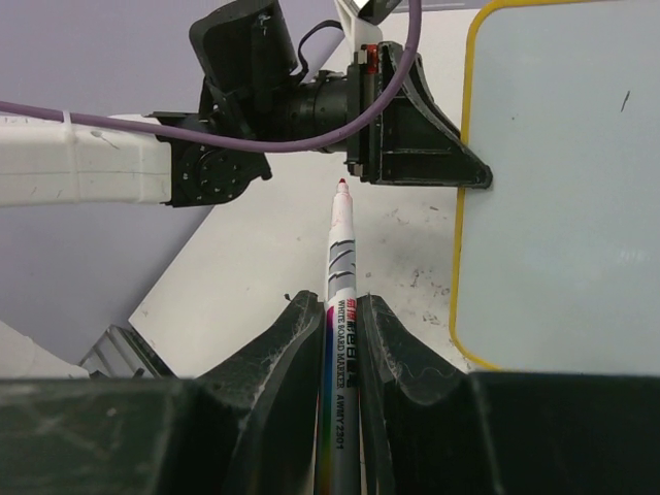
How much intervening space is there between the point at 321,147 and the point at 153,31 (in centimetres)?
46.7

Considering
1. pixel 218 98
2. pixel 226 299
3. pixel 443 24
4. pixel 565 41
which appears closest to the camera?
pixel 565 41

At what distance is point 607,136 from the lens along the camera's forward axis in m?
0.263

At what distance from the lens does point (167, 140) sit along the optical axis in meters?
0.325

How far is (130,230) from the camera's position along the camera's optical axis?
2.344 feet

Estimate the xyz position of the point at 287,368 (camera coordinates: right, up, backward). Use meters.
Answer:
(-0.008, -0.022, -0.080)

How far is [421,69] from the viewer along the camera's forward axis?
1.131ft

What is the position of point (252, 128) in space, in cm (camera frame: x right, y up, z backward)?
(-6.0, 9.3, -35.1)

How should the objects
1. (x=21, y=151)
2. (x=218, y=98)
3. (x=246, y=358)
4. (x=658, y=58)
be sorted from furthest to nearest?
1. (x=218, y=98)
2. (x=21, y=151)
3. (x=658, y=58)
4. (x=246, y=358)

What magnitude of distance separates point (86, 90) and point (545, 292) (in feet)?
2.047

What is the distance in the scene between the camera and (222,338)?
597 millimetres

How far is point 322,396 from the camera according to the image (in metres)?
0.109

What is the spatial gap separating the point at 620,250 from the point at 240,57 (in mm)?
286

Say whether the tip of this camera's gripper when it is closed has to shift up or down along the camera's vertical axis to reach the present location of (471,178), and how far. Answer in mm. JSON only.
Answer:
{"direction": "up", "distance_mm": 67}

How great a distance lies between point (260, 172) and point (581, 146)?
0.772 feet

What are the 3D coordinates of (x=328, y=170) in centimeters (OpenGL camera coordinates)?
(-0.1, 11.4, -66.7)

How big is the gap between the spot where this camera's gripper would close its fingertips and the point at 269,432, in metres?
0.102

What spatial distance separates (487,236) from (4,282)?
2.085 ft

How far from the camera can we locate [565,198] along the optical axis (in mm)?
293

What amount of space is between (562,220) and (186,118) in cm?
29.1

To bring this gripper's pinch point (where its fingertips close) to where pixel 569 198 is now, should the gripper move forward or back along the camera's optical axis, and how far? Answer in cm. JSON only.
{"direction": "forward", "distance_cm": 14.2}

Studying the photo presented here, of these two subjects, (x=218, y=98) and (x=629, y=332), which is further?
(x=218, y=98)

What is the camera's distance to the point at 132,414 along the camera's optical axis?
0.031 m

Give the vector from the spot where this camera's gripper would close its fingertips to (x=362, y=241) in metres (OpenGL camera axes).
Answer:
(0.038, 0.025, -0.408)

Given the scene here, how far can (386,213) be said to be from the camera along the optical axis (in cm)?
56.1

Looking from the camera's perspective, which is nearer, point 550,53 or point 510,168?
point 550,53

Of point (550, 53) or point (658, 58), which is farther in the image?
point (550, 53)
